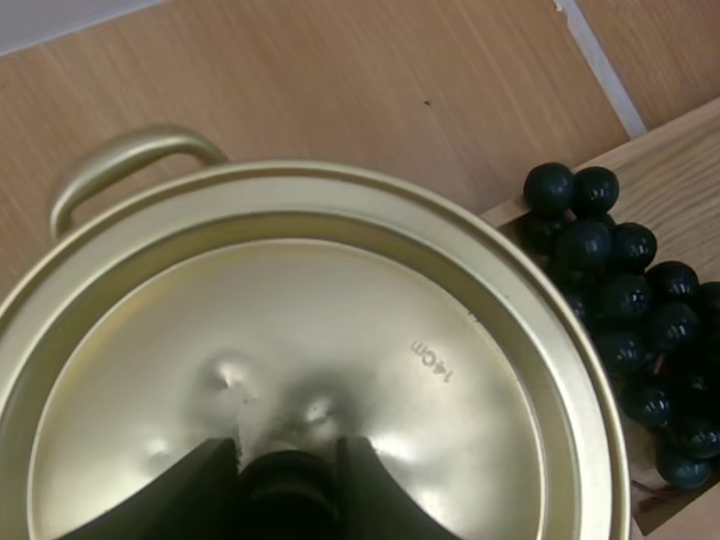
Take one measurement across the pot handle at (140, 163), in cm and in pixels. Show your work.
True size ≈ 4.1 cm
Endpoints: (50, 204), (200, 136)
Apparent size = √((200 − 50)² + (204 − 136)²) = 165 px
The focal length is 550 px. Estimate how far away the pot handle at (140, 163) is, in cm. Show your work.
Distance from the camera = focal length × true size ÷ apparent size = 550 × 4.1 ÷ 165 = 13.7 cm
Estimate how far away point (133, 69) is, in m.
0.230
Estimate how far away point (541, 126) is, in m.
0.269
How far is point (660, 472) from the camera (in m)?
0.234
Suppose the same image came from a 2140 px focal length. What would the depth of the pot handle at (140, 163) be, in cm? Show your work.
Distance from the camera = focal length × true size ÷ apparent size = 2140 × 4.1 ÷ 165 = 53.2 cm
